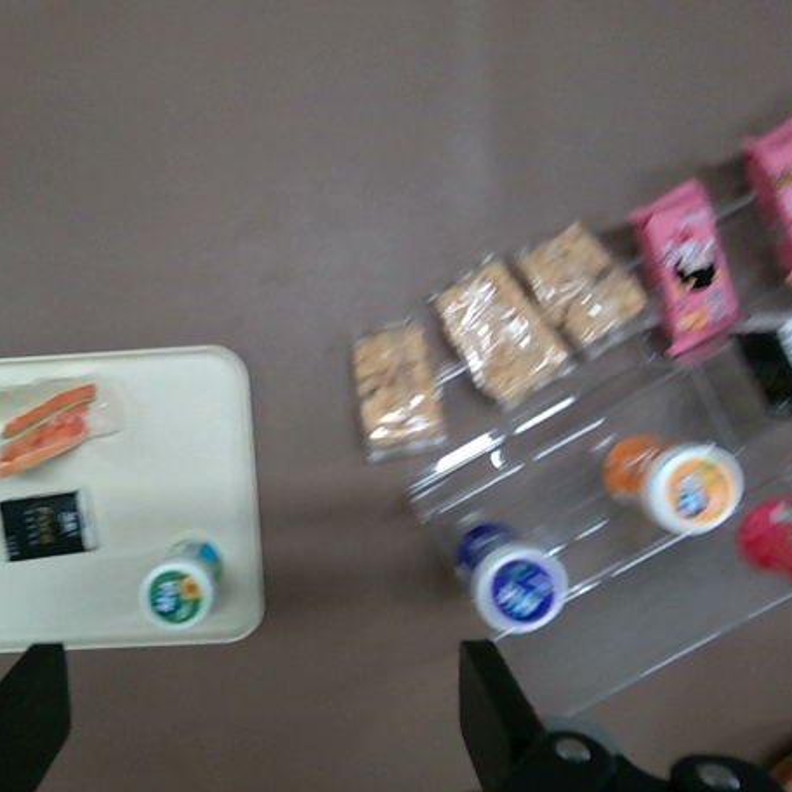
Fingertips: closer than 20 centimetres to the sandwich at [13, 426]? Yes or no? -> No
